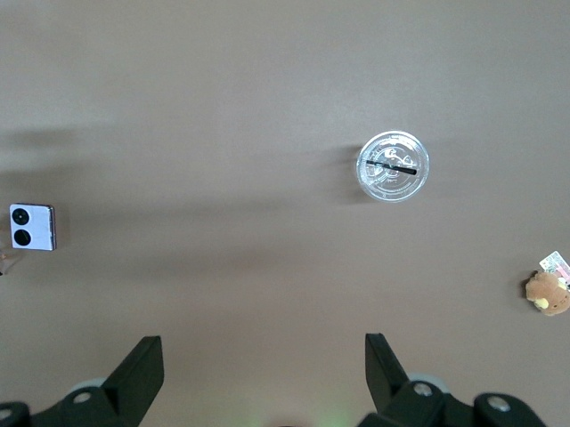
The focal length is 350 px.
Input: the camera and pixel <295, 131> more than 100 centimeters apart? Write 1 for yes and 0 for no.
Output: 0
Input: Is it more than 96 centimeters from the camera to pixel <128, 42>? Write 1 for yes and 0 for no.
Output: 0
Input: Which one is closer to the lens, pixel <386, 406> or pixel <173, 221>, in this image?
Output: pixel <386, 406>
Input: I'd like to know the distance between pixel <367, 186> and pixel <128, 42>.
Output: 47.0 centimeters
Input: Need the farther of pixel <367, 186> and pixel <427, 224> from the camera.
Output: pixel <427, 224>
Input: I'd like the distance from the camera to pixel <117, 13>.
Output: 57.7 centimeters
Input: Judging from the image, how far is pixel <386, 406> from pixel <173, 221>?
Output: 58.6 centimeters
